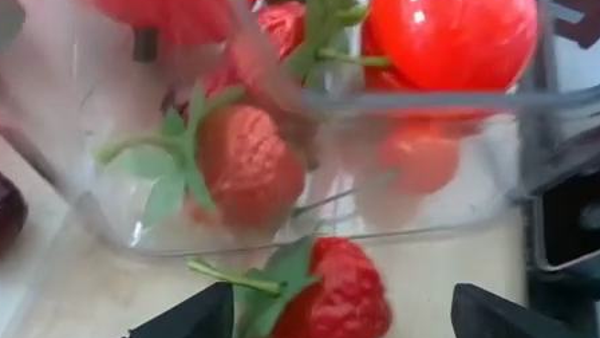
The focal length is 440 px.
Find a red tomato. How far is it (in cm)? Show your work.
Position in the image: (452, 26)
Edge pixels: (371, 35), (536, 35)
Span in pixels = 536 - 371 = 165 px
True span ≈ 4.9 cm
Depth = focal length × true span / span in pixels = 440 × 4.9 / 165 = 13.1 cm
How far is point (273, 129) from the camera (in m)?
0.109
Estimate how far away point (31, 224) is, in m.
0.117
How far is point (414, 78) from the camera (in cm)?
12.9
